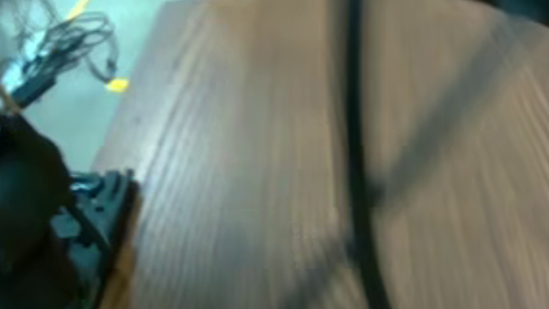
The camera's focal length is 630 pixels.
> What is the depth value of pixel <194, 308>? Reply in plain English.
The depth is 45.2cm.
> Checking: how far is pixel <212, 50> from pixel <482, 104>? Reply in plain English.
32.3cm or so.
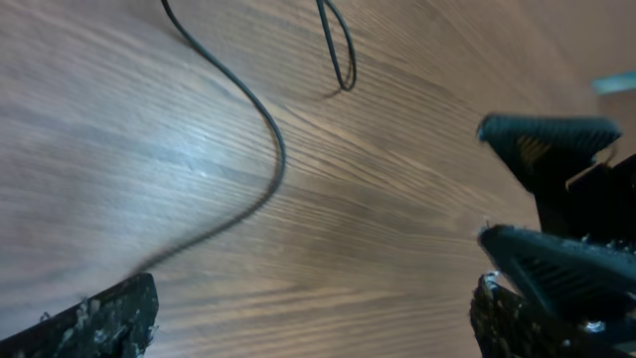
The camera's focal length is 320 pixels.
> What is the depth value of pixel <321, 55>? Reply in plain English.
The depth is 33.5cm.
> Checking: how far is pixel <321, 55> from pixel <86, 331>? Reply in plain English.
31.7cm or so.
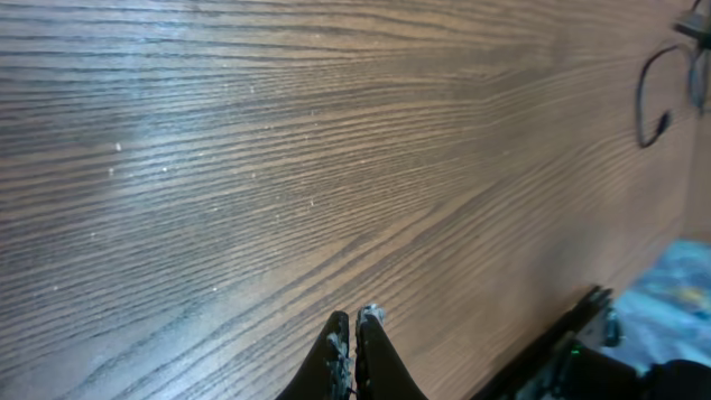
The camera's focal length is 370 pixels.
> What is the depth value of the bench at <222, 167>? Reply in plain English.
The depth is 17.9cm.
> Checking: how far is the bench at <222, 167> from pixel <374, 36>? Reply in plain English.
12.0cm or so.
